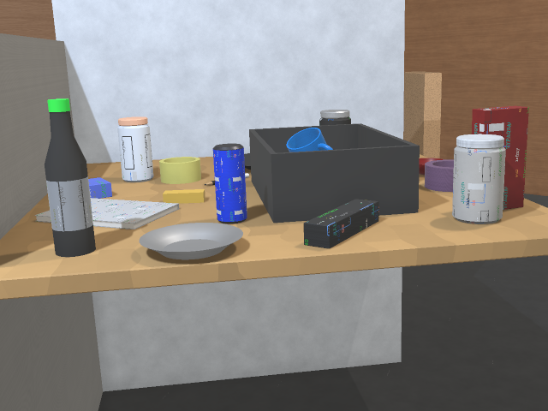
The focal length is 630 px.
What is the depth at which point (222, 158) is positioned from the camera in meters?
1.07

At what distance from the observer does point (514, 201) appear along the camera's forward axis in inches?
44.28

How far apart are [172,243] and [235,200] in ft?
0.51

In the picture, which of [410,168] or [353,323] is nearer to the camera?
[410,168]

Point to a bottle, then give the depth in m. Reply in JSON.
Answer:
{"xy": [68, 186], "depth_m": 0.922}

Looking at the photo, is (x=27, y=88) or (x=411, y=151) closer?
(x=411, y=151)

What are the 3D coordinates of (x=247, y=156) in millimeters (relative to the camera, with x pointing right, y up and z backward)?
(-73, 133, -1712)

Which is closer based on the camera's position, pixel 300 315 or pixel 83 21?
pixel 83 21

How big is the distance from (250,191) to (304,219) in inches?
11.03

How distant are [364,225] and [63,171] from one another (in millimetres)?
473

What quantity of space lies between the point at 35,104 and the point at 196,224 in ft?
1.86

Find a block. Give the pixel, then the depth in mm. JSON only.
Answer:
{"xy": [184, 196], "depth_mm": 1262}

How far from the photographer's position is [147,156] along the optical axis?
1.49m

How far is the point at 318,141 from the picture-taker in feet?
4.09

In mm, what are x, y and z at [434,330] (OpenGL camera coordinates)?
(583, -455, -2296)

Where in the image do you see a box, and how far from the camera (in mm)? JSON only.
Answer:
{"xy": [341, 223], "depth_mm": 959}

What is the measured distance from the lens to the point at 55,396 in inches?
53.40

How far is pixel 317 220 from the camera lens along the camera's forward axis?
0.96m

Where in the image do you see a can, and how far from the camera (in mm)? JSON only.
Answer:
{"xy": [229, 183], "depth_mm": 1076}

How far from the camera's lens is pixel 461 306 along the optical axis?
2498mm

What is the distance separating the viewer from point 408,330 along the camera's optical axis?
7.557ft
